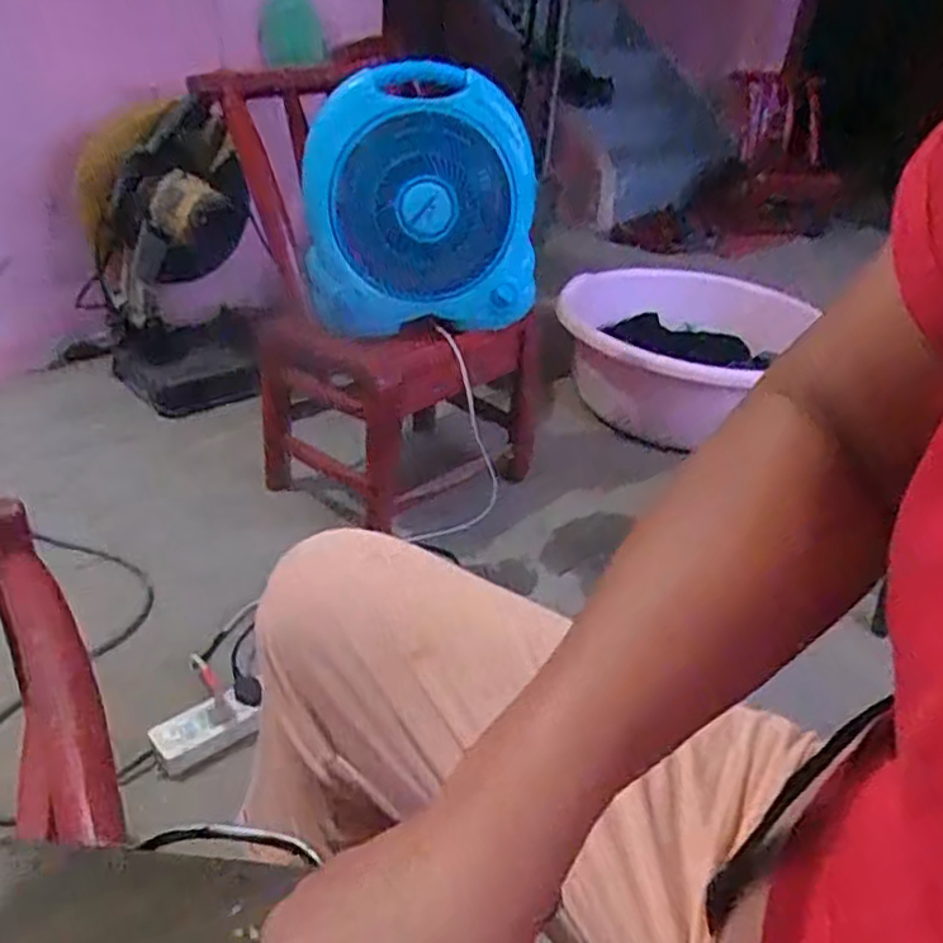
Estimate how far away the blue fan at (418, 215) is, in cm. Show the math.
Edge pixels: (396, 61), (396, 335)
True size: about 42.0 cm
Size in pixels = 335 - 61 = 274 px
Focal length: about 830 px
Distance from the camera = focal length * true size / size in pixels = 830 * 42.0 / 274 = 127.2 cm
